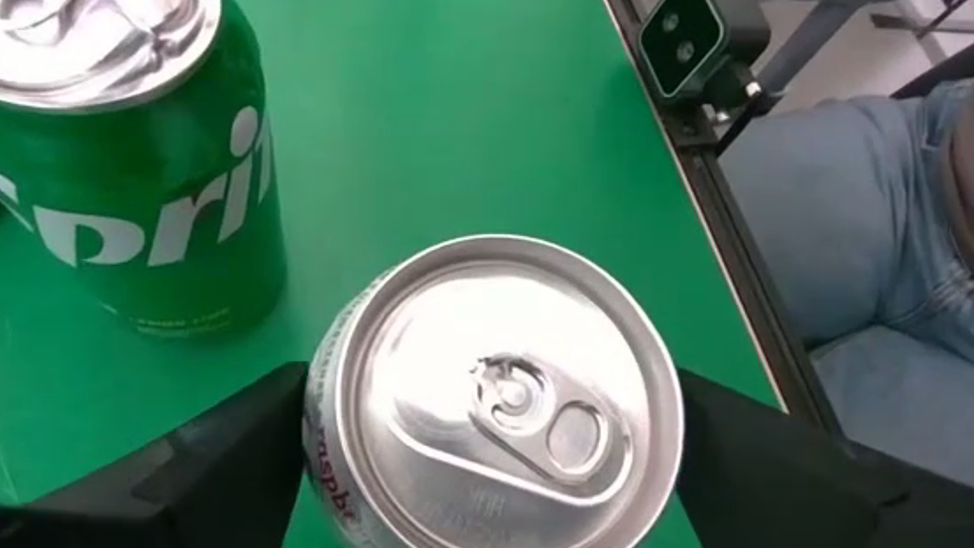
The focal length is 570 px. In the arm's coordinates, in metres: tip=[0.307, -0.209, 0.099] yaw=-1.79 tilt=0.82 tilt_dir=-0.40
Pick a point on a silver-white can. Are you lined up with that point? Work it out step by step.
Silver-white can: at (506, 406)
Going straight down, the gripper lands at: (484, 388)
Offset right in the image ≈ -0.003 m
Offset up in the image ≈ -0.009 m
Image right, in the arm's axes = (cos(yaw), sin(yaw)) = (cos(-1.79), sin(-1.79)) = (-0.217, -0.976)
Image up, in the arm's axes = (-sin(yaw), cos(yaw)) = (0.976, -0.217)
Move = offset right × image right + offset up × image up = -0.003 × (-0.217, -0.976) + (-0.009) × (0.976, -0.217) = (-0.008, 0.005) m
Goal = tip + move = (0.307, -0.209) + (-0.008, 0.005) = (0.299, -0.204) m
Length of the move = √((-0.008)² + 0.005²) = 0.009 m
Lined up (within 0.02 m)? 0.009 < 0.02, so yes
